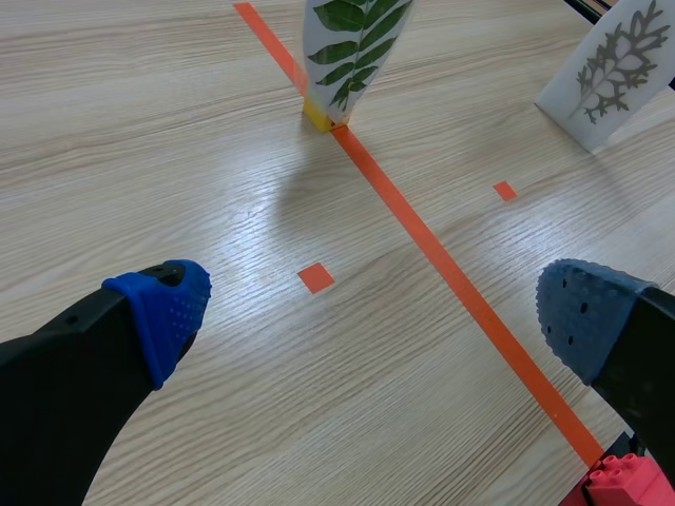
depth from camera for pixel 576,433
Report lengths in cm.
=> About 29 centimetres
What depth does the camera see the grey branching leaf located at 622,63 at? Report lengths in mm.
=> About 397 millimetres
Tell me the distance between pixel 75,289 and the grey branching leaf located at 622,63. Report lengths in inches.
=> About 20 inches
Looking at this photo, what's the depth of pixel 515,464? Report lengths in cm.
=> About 27 centimetres
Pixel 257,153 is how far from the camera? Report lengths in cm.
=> About 35 centimetres
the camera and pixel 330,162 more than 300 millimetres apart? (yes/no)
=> Yes
